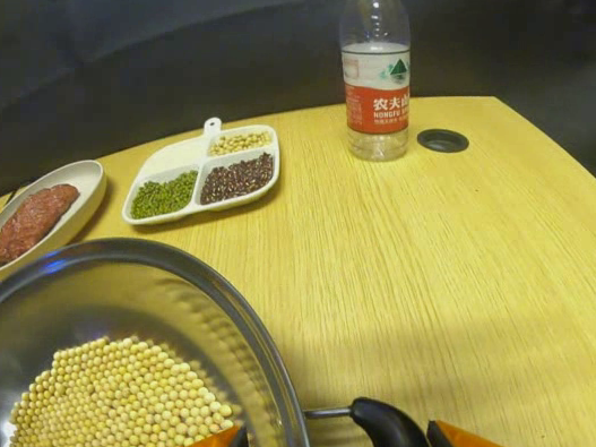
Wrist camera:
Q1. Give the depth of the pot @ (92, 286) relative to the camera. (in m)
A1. Close to 0.204 m.

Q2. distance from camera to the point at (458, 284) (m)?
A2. I'd say 0.209 m.

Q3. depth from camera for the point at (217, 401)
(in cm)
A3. Approximately 16.4 cm.

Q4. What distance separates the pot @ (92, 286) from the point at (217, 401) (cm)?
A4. About 11.6 cm, straight-line.

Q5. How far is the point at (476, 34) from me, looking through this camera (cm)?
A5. The depth is 39.0 cm.

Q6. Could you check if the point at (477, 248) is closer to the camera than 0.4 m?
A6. yes

